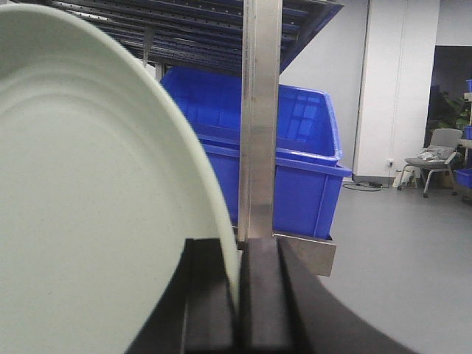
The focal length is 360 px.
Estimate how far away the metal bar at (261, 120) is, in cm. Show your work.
Real size ~ 5.9 cm
Edges: (241, 120), (276, 121)
Apparent size = sqrt((276 - 241)**2 + (121 - 120)**2) = 35 px
Distance from the camera = focal length * real size / apparent size = 360 * 5.9 / 35 = 60.7 cm
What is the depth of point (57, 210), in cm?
16.3
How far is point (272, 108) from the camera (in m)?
0.620
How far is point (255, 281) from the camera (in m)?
0.089
